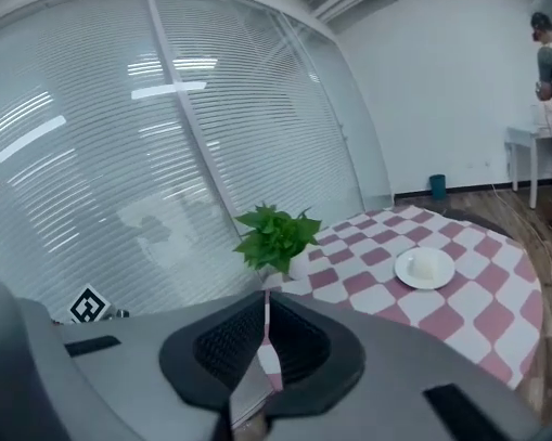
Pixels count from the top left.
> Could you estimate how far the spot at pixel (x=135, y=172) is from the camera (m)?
0.384 m.
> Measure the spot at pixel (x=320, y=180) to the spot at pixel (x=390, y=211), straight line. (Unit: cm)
42.6 cm.
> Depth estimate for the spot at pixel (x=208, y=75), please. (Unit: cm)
50.6 cm.
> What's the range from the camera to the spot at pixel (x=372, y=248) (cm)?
50.4 cm.
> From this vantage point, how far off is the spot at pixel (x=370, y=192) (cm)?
143.3 cm.
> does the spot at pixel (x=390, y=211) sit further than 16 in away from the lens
Yep.
